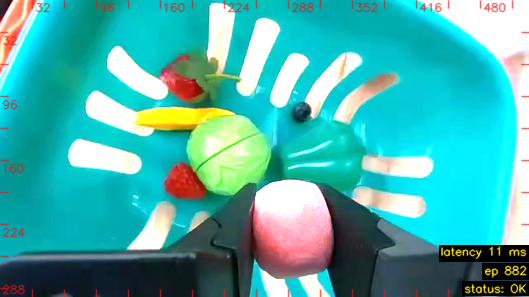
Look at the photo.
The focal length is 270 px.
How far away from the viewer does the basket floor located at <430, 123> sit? 15.7 cm.
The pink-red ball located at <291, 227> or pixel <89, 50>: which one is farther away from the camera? Pixel <89, 50>.
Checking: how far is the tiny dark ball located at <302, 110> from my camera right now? 19.0 cm.
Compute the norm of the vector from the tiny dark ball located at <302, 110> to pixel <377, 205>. 8.6 cm.
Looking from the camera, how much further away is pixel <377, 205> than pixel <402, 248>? 13.0 cm.
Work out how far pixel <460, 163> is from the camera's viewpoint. 14.2 cm.
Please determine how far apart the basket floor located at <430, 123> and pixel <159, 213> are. 17.7 cm.
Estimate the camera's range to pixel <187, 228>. 17.7 cm.
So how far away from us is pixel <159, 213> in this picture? 17.5 cm.
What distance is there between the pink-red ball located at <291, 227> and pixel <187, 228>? 11.9 cm.
